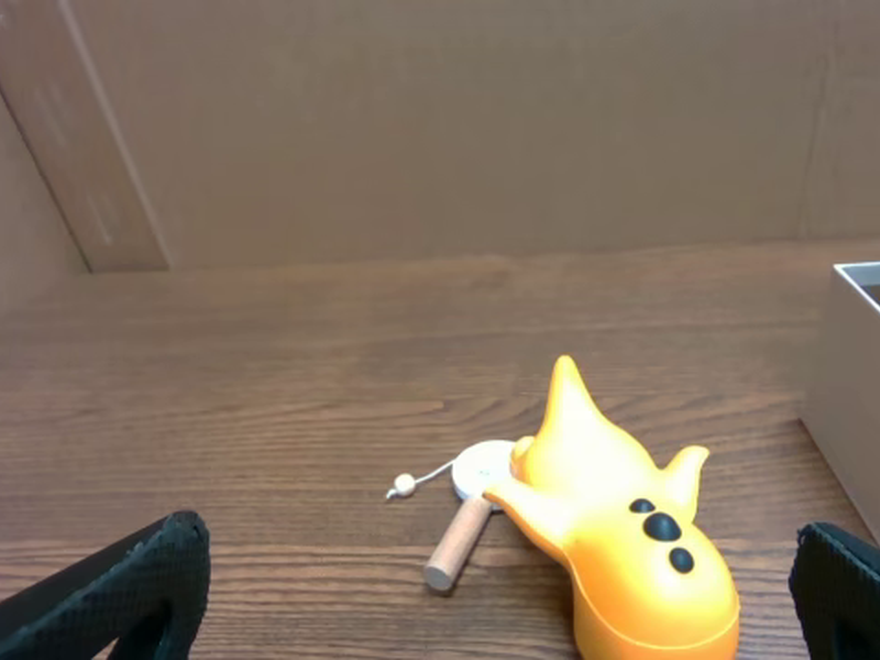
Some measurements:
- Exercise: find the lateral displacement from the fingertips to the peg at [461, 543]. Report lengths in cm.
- Estimate: 2.1 cm left.
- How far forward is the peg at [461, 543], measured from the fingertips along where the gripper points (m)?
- That'd be 0.141 m.
